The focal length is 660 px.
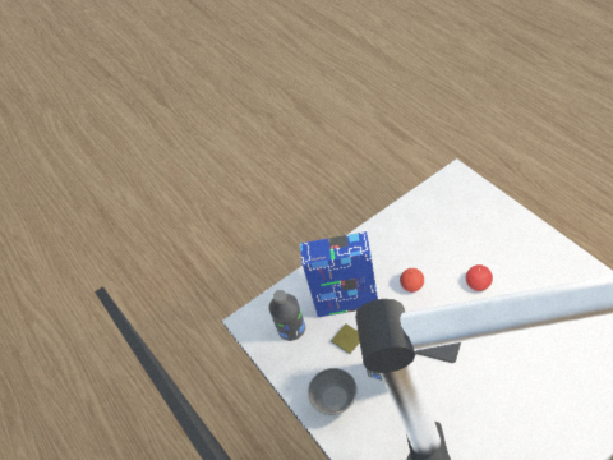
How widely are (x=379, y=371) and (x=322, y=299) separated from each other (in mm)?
657

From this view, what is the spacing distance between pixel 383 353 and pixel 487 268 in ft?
2.518

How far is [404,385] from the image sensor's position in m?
0.958

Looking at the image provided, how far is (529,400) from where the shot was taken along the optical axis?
4.538 feet

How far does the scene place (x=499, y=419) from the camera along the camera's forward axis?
1368 millimetres

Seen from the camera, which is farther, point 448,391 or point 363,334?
point 448,391

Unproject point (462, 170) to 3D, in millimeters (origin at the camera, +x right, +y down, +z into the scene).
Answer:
(436, -165, 1827)

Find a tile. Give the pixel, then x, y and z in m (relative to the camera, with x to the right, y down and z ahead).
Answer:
(346, 339), at (0.095, 0.258, 1.544)

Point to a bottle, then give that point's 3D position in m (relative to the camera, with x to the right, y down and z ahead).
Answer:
[286,316], at (-0.045, 0.197, 1.498)

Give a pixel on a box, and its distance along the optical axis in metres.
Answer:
(339,274), 1.474 metres

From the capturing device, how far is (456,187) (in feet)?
5.884

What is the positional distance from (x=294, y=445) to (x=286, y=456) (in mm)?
45

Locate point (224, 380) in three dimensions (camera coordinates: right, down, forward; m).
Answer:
(-0.296, 0.540, 2.357)

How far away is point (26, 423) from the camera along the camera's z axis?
2.385 metres

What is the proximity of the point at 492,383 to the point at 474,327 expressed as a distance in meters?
0.614

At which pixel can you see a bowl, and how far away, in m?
[332, 391], 1.471 m

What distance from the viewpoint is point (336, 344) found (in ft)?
5.057

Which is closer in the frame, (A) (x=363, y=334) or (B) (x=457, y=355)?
(A) (x=363, y=334)

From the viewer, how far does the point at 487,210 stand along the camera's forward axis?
67.94 inches

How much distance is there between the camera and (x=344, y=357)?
1526 mm
